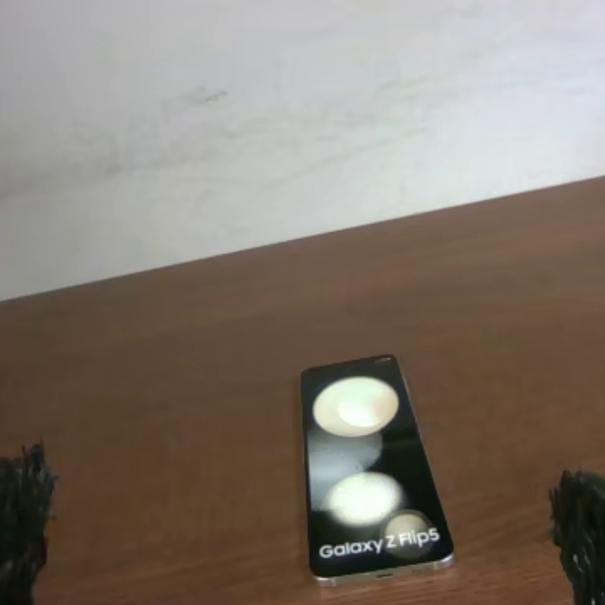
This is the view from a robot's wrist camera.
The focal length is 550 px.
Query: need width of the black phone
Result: 7.1 cm
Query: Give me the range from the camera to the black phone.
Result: 31.7 cm
